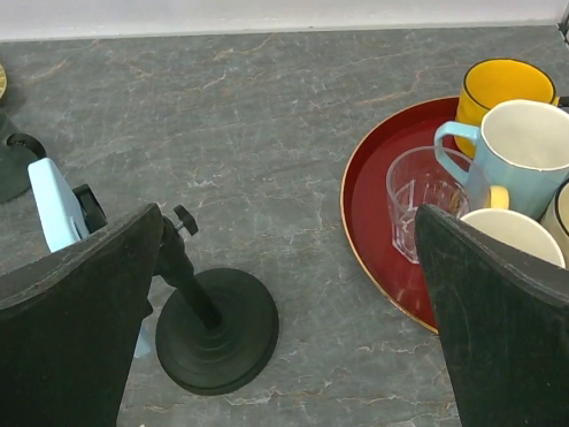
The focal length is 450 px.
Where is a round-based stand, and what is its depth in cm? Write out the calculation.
Pixel: (216, 360)
Edge pixels: (171, 377), (263, 285)
Span in the image = sqrt((263 - 171)^2 + (377 - 285)^2) = 130 px
Physical span: about 10.9 cm
Depth = focal length * physical span / span in the image = 450 * 10.9 / 130 = 37.7 cm
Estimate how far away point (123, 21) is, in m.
0.762
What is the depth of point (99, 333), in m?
0.102
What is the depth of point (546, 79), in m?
0.450
